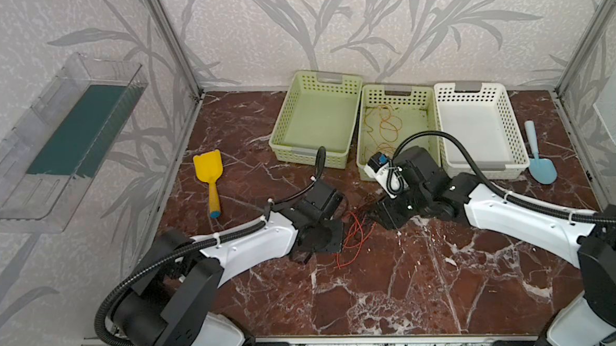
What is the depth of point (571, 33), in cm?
112.8
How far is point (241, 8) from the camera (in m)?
1.050
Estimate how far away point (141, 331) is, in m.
0.432
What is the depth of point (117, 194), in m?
0.900
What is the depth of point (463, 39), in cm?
114.7
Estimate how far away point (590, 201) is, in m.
0.991
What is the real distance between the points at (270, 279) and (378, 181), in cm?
34.1
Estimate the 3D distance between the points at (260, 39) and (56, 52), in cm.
50.9
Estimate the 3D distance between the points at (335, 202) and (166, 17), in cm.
71.9
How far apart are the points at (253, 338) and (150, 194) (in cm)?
55.5
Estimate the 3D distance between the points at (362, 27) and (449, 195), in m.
0.642
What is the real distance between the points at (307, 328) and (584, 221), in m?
0.587
